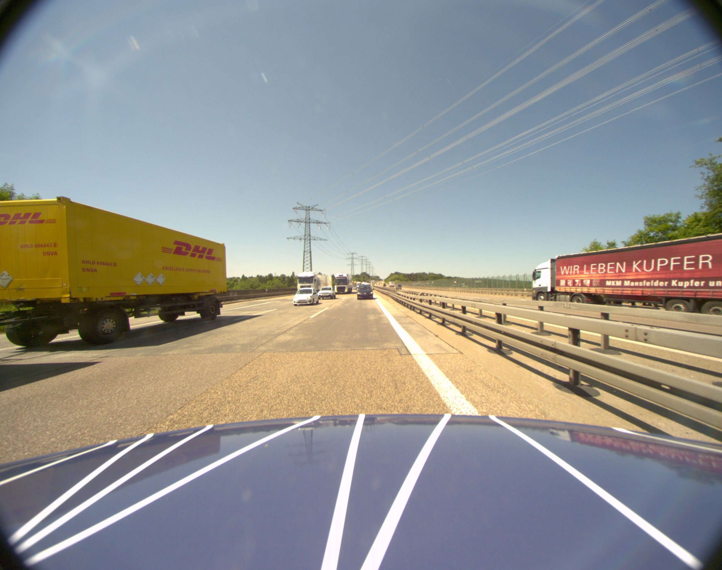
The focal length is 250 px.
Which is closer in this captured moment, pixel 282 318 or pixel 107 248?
pixel 107 248

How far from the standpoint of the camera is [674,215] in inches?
925

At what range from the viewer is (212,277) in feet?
41.9

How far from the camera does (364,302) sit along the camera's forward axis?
23.1 m

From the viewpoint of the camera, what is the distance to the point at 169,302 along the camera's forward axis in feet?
34.3

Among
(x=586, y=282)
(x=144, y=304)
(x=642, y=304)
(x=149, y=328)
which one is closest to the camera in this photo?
(x=144, y=304)

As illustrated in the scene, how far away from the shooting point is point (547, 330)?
12.9 feet

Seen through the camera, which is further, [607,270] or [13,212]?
[607,270]

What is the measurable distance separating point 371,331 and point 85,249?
8.66 meters

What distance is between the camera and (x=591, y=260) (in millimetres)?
17376

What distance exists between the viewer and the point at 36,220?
258 inches

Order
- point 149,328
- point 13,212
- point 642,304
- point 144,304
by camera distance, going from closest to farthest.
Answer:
1. point 13,212
2. point 144,304
3. point 149,328
4. point 642,304

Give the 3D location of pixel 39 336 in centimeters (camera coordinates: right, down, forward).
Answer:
(-947, 142, 744)

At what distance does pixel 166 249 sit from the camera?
981cm

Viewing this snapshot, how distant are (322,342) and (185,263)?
7628mm

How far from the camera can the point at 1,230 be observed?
6553 mm

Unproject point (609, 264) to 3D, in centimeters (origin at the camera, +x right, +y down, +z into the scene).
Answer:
(1569, -149, 1609)

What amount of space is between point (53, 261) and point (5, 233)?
1.44 m

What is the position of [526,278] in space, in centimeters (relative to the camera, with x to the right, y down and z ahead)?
(2523, -147, 3910)

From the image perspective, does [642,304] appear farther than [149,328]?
Yes

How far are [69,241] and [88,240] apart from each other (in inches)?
18.5

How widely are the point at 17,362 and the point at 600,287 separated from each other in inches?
1040

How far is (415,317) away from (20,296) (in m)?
13.0
